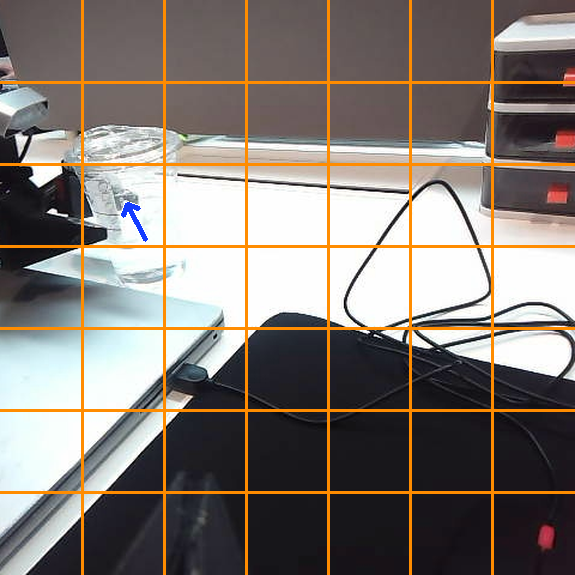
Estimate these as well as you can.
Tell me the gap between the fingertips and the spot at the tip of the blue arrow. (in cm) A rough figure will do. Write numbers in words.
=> Thirty-seven centimetres
